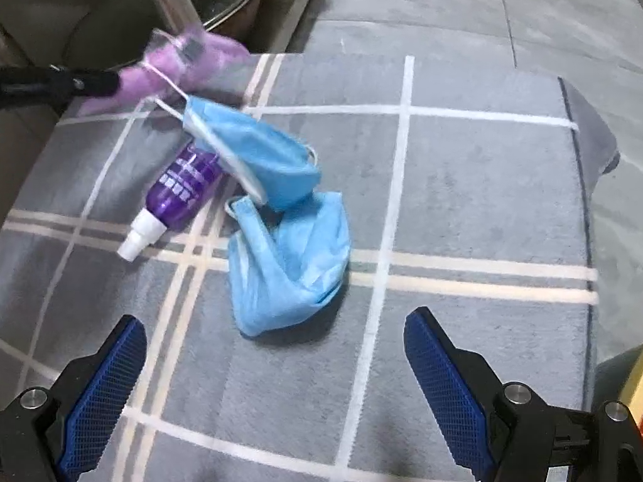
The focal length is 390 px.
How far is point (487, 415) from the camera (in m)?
0.07
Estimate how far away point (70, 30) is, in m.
0.60
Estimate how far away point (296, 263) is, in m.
0.21
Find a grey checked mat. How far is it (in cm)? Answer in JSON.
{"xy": [464, 191], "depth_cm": 22.9}
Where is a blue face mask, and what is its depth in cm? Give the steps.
Position in the image: (250, 147)
Endpoints: (186, 106), (311, 194)
Span in pixels = sqrt((311 - 186)**2 + (194 - 106)**2) = 153 px
True span ~ 9.2 cm
Depth = focal length * true span / span in pixels = 390 * 9.2 / 153 = 23.5 cm
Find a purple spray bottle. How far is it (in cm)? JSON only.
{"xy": [183, 186], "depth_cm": 26.0}
